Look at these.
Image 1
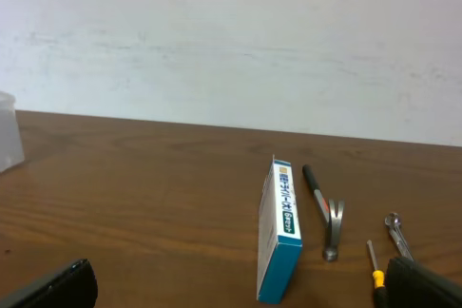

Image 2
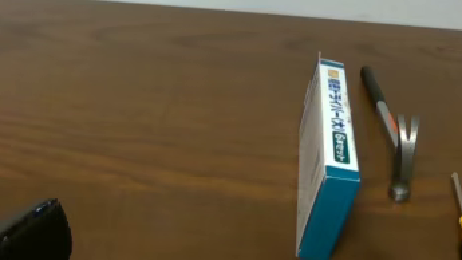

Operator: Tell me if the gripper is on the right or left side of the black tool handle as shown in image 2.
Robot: Left
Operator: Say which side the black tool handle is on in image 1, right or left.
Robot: Right
